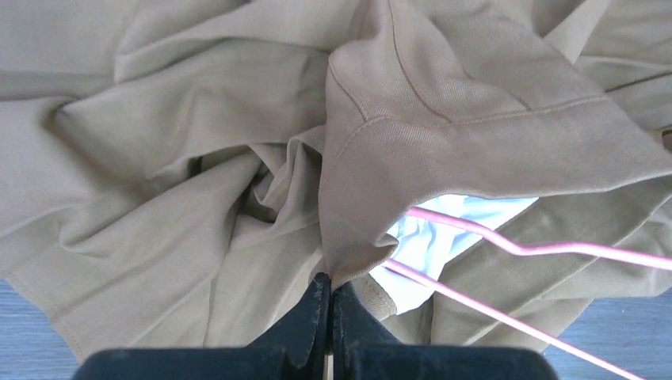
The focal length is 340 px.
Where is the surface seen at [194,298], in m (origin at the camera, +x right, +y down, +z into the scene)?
(-0.086, 0.064, 0.207)

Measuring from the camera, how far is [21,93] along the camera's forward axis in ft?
0.53

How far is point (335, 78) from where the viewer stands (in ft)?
0.47

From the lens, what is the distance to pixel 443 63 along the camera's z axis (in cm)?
15.8

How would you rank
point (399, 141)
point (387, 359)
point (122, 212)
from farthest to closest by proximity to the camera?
1. point (122, 212)
2. point (399, 141)
3. point (387, 359)

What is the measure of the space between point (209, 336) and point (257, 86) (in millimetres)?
160

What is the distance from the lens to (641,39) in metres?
0.23

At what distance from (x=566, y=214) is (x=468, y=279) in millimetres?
80

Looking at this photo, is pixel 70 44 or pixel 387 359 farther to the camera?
pixel 70 44

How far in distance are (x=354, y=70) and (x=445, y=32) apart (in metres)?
0.07

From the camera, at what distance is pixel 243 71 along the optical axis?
0.17 m

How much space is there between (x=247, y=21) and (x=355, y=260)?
12.3 centimetres

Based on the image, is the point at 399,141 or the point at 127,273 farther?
the point at 127,273

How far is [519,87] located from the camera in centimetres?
16.8

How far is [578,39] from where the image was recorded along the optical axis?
20.8cm

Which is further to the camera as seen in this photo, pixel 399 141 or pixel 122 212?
pixel 122 212

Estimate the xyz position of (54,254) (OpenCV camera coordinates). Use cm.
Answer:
(-14.7, 3.3, 17.7)

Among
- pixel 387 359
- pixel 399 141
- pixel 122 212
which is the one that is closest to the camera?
pixel 387 359

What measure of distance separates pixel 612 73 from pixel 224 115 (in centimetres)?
25.3

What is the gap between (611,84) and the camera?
0.753 feet

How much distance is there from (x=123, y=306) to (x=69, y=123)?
0.333ft

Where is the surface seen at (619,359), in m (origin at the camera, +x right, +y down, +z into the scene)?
(0.316, 0.187, 0.378)

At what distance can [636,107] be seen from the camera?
0.750ft
